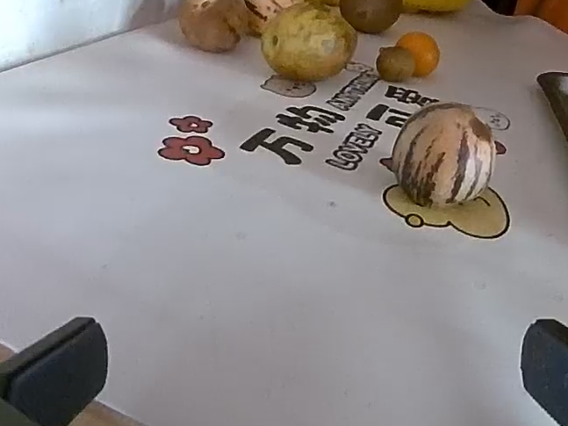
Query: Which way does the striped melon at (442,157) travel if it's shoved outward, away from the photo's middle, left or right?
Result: Right
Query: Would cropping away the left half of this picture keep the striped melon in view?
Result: Yes
